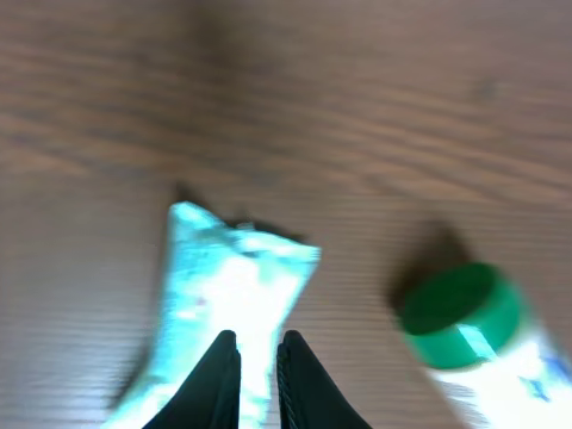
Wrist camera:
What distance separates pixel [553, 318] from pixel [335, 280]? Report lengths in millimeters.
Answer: Just about 175 mm.
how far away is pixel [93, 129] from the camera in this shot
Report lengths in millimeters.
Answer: Roughly 215 mm.
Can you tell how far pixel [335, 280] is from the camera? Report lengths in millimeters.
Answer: It's about 251 mm away.
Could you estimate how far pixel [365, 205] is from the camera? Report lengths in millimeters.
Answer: Its depth is about 261 mm.
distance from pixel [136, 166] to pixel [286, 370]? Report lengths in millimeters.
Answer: Looks like 179 mm.
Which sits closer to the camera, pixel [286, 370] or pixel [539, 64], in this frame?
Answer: Pixel [286, 370].
